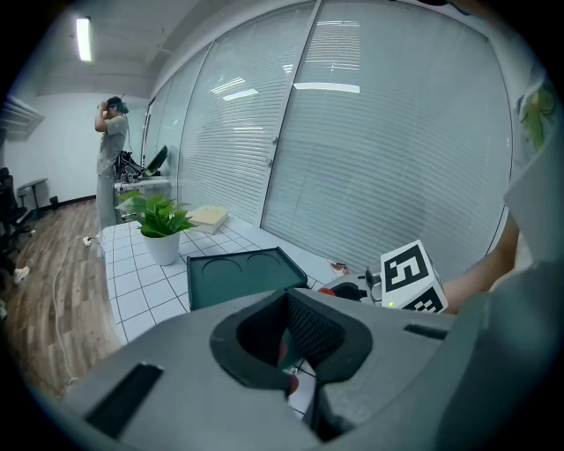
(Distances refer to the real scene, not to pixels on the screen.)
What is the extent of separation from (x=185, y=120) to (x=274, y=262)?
57.91 inches

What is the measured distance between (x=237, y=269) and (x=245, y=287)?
52 mm

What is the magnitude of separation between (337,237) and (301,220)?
172 mm

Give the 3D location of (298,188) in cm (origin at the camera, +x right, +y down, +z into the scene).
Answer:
(6.8, -16.2, 56.4)

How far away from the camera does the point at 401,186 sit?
1.240 feet

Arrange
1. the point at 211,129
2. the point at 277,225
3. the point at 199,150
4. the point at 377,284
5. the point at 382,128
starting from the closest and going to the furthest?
the point at 377,284 < the point at 382,128 < the point at 277,225 < the point at 211,129 < the point at 199,150

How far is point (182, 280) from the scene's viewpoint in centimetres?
27.3

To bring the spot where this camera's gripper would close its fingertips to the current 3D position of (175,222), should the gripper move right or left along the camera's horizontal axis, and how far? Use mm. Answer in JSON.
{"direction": "left", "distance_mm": 273}

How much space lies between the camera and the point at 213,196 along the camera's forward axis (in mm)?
822

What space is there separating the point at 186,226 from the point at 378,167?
0.650 m

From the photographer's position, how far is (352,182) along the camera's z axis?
0.460 m

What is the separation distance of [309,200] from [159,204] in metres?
0.511

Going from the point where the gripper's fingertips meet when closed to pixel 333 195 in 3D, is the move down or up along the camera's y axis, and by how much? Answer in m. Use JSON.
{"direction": "up", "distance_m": 0.170}

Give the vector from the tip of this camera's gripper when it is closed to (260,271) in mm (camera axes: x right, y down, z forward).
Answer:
(-59, 54, 185)

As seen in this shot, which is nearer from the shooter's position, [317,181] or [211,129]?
[317,181]

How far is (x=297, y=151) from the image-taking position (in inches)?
20.80

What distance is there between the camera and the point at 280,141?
1.805 feet

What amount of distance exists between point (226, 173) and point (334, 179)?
0.599m

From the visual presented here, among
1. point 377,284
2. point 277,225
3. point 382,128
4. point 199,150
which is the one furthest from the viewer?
point 199,150

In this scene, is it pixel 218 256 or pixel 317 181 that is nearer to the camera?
pixel 218 256

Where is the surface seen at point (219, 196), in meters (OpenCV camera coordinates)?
(-0.401, -0.180, 0.792)

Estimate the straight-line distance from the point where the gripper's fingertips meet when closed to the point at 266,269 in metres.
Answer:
0.210

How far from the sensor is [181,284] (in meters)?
0.261

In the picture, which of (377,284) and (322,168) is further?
(322,168)

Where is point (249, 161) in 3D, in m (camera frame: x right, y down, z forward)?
(-0.169, -0.328, 0.637)

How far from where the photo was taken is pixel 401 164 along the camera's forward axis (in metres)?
0.360

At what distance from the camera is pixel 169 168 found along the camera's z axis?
3.692 feet
